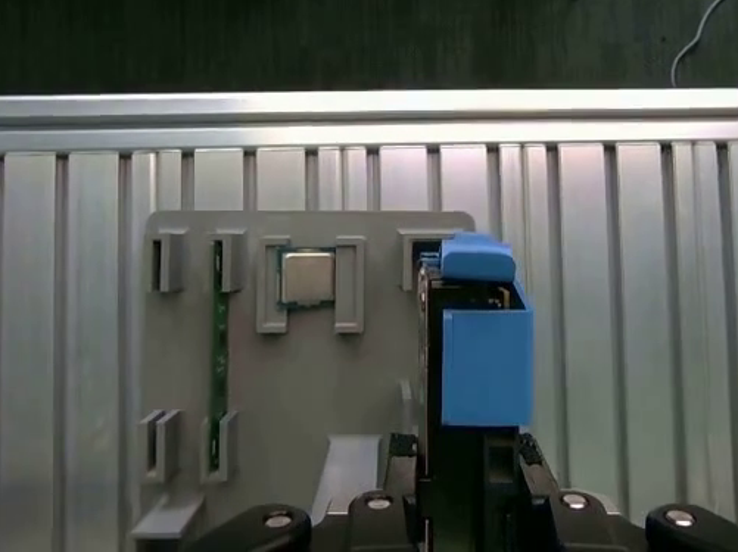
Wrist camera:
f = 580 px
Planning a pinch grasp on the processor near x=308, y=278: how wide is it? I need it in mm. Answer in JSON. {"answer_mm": 32}
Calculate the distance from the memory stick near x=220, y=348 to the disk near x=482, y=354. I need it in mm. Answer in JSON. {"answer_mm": 266}
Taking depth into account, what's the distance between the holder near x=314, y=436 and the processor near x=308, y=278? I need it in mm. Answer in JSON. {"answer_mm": 99}
